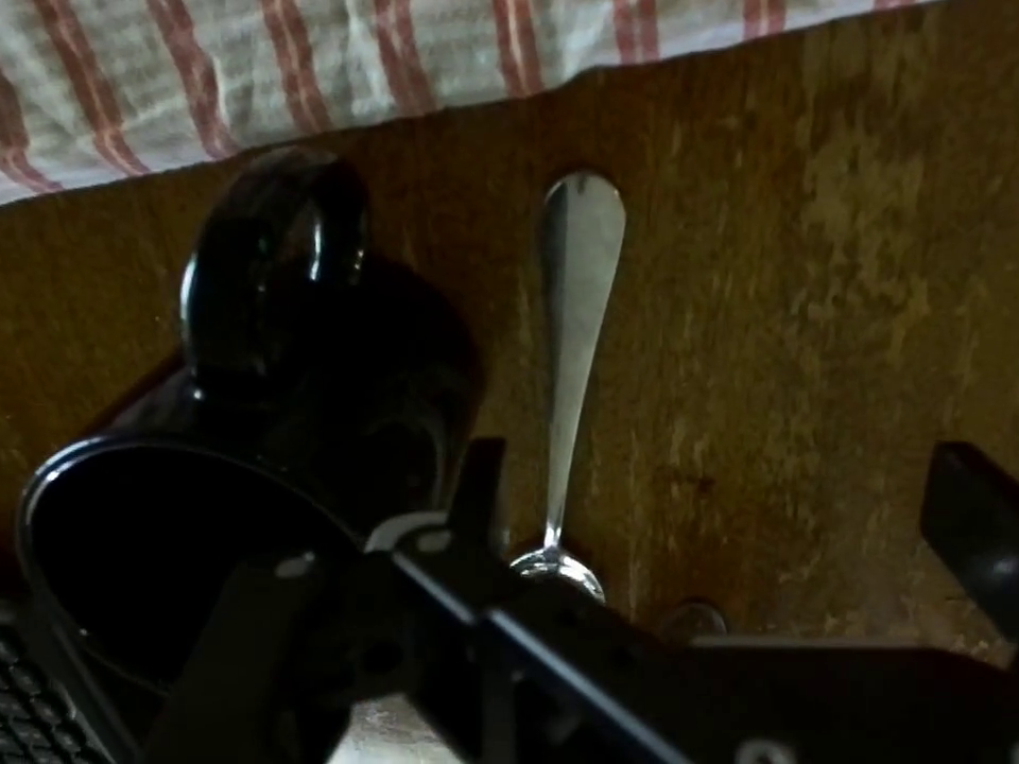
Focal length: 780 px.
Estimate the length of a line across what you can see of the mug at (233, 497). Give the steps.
Real span ~ 12.4 cm
Endpoints: (116, 671), (393, 263)
Span in the image = sqrt((393 - 116)**2 + (671 - 263)**2) = 493 px
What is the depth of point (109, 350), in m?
0.252
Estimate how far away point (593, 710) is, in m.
0.079
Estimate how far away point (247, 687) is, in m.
0.085
